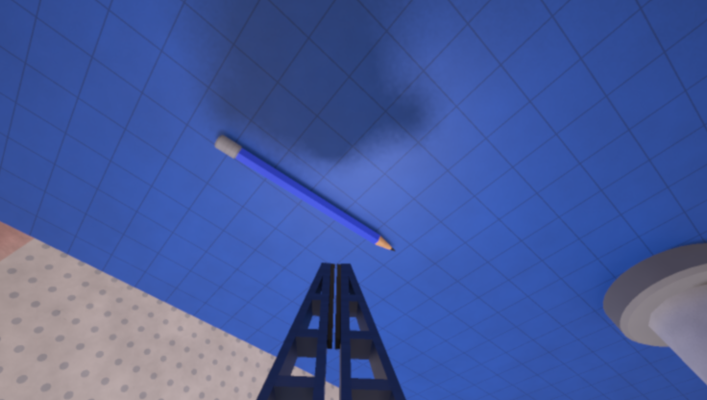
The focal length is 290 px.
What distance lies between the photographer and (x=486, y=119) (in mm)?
166

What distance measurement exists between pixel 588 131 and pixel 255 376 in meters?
0.679

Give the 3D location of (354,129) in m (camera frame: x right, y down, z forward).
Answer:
(0.000, -0.041, 0.167)

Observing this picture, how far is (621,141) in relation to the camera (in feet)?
0.575

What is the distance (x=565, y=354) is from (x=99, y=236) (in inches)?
16.16

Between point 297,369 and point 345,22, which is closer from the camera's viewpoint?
point 345,22

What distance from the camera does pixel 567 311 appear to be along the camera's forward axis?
9.83 inches

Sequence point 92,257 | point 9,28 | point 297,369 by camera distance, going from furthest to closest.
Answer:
point 297,369
point 92,257
point 9,28

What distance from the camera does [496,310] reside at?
0.248m

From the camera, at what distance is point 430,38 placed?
14.5cm

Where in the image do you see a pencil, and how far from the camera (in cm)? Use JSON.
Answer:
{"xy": [298, 190], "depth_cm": 17.7}

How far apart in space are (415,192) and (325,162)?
61mm

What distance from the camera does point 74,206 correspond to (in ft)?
0.620

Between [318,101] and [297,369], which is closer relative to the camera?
[318,101]

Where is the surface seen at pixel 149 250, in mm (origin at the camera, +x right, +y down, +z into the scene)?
(-158, 38, 210)

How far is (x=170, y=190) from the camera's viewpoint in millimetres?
184

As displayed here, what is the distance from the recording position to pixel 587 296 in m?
0.241

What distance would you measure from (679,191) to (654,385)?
0.798 feet
